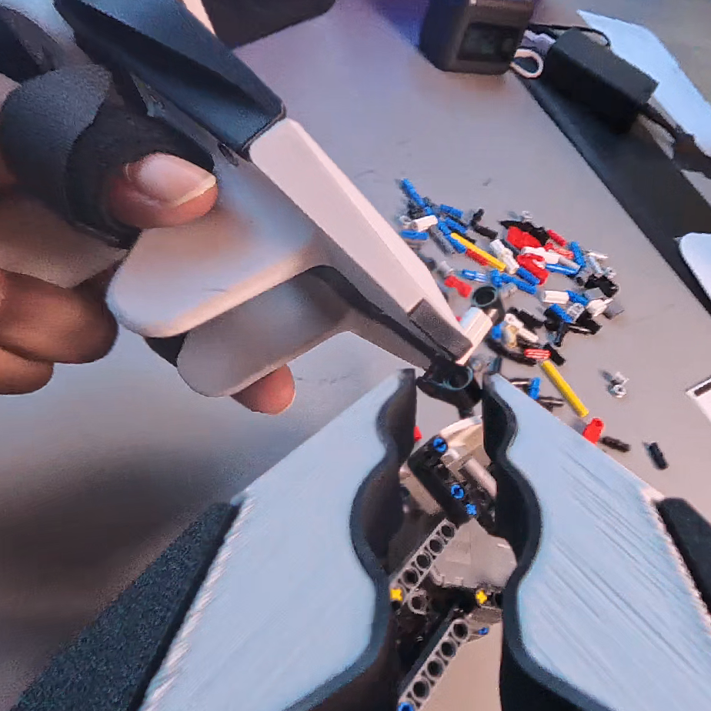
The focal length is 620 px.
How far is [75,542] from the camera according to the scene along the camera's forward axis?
23.4cm

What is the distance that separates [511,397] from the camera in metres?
0.119

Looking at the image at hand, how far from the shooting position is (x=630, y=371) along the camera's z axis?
36.7 centimetres

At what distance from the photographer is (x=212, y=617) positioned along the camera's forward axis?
76mm

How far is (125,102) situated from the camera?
0.174m

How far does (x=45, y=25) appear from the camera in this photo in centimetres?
17.8

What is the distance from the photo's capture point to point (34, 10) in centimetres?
18.0

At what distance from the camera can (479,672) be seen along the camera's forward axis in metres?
0.229

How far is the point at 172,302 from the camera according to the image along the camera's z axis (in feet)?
0.494
